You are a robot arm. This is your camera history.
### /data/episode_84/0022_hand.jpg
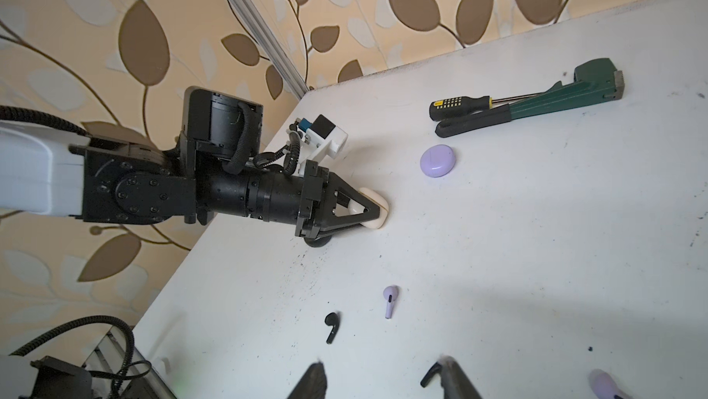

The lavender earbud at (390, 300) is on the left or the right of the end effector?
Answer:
Right
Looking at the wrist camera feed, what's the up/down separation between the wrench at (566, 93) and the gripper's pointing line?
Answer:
Up 3.1 inches
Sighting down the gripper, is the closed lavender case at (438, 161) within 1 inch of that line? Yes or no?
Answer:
No
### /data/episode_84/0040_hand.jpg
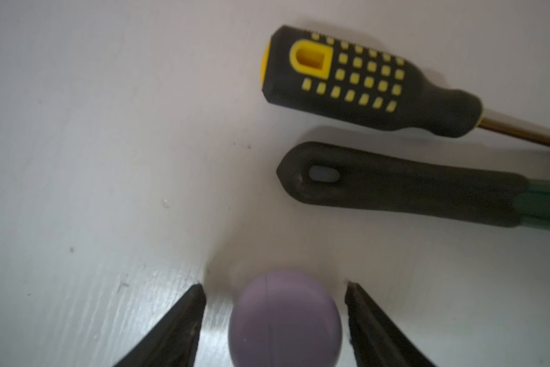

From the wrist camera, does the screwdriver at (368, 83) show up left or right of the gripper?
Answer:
Right
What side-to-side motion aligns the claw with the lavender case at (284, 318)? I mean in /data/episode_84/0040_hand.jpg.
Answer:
Right 0.2 inches
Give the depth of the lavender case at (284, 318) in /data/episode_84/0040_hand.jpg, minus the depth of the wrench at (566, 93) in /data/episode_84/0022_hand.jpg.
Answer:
-9.8 inches
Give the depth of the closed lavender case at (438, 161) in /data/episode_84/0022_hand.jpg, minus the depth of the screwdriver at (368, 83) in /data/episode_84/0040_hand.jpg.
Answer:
11.3 inches
